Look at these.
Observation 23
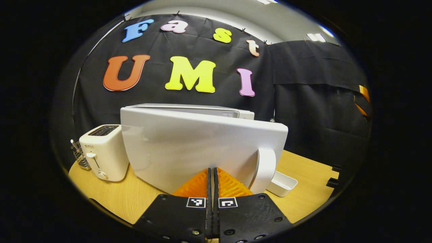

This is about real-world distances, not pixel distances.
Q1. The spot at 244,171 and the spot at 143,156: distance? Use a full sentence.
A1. A string stretched from the spot at 244,171 to the spot at 143,156 would measure 181 millimetres.

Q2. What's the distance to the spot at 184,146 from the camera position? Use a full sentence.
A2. In camera coordinates, the spot at 184,146 has a depth of 139 millimetres.

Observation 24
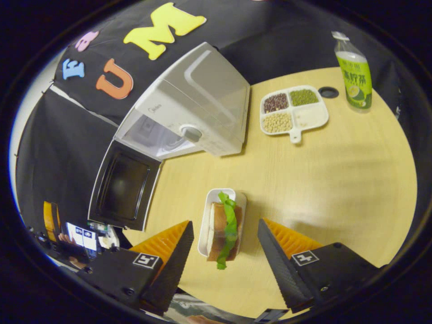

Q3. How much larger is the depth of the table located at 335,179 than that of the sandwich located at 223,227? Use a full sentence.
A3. The depth of the table located at 335,179 exceeds that of the sandwich located at 223,227 by 33 millimetres.

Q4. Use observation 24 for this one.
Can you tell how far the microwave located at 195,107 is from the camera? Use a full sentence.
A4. The microwave located at 195,107 appears at a camera distance of 226 millimetres.

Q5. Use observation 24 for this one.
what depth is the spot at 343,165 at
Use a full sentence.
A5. The camera sees the spot at 343,165 at a depth of 170 millimetres.

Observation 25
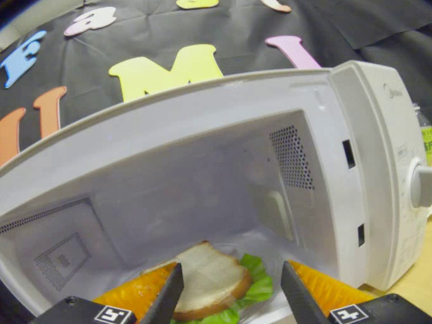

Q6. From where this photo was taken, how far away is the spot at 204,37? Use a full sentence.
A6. From the viewpoint of this photo, the spot at 204,37 is 582 millimetres away.

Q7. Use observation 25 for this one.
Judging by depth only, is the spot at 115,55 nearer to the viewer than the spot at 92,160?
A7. Nope

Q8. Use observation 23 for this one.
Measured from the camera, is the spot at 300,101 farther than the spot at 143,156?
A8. Yep

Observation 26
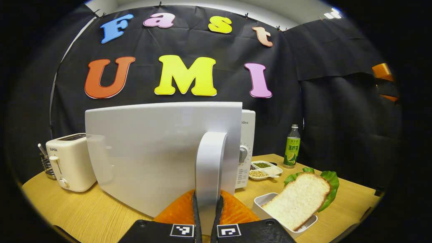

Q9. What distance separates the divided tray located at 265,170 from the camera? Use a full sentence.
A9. From the lens, the divided tray located at 265,170 is about 438 millimetres away.

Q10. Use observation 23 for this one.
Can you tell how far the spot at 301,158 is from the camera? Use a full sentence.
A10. The spot at 301,158 lies at roughly 447 millimetres from the camera.

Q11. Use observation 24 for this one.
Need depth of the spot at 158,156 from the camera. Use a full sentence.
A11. The range from the camera to the spot at 158,156 is 578 millimetres.

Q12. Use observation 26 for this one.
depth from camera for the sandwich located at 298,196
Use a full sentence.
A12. The sandwich located at 298,196 appears at a camera distance of 172 millimetres.

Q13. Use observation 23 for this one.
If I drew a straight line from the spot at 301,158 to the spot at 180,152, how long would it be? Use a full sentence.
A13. As the crow flies, the spot at 301,158 to the spot at 180,152 is 658 millimetres.

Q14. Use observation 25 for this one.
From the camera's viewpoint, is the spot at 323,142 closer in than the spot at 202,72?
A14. Yep

